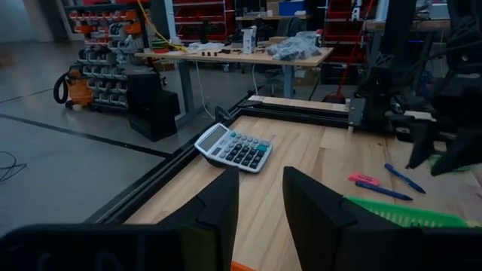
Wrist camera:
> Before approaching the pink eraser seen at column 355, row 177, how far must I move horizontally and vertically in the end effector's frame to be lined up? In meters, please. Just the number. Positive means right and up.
[0.20, -0.16]
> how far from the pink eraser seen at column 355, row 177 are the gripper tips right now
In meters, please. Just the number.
0.39
